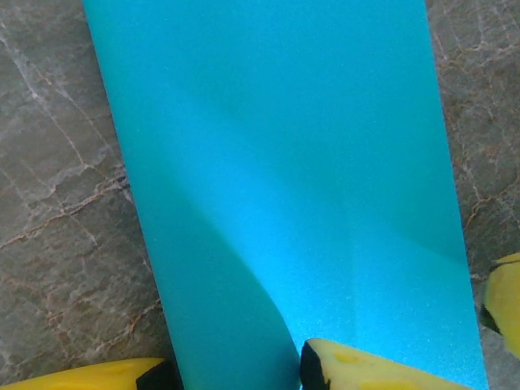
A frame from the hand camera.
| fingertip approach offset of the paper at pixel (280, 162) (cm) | 2 |
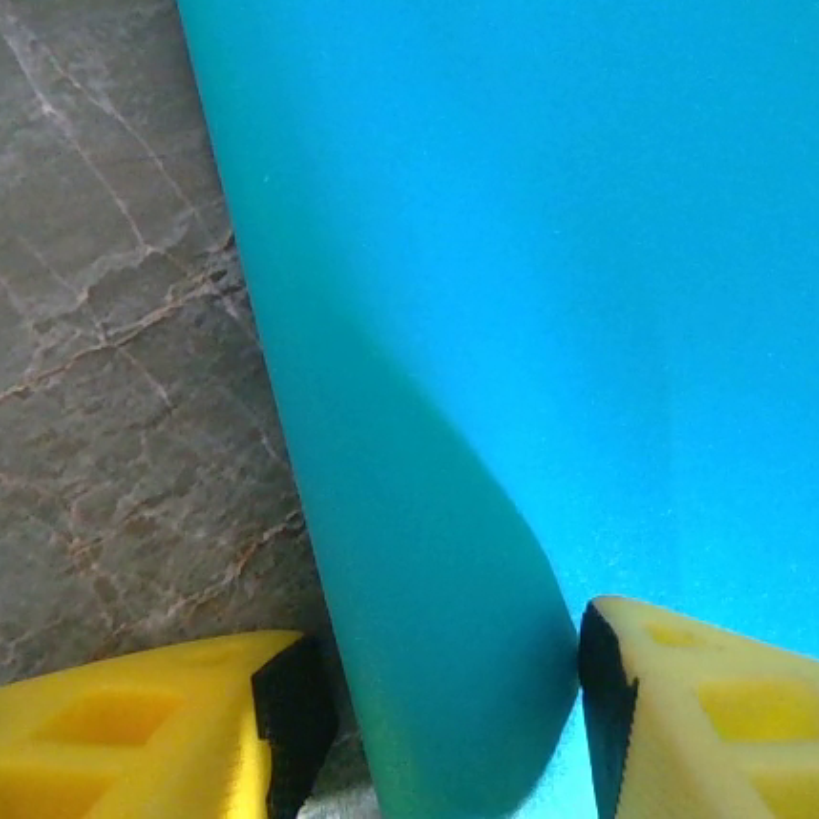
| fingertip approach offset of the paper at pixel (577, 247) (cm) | 2 |
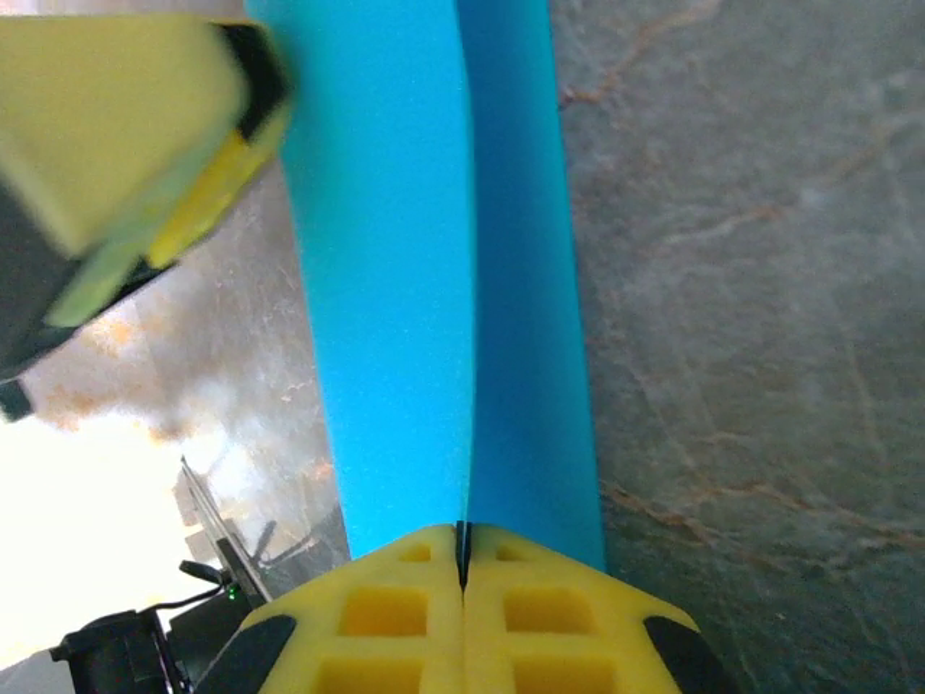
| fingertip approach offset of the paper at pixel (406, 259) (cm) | 3 |
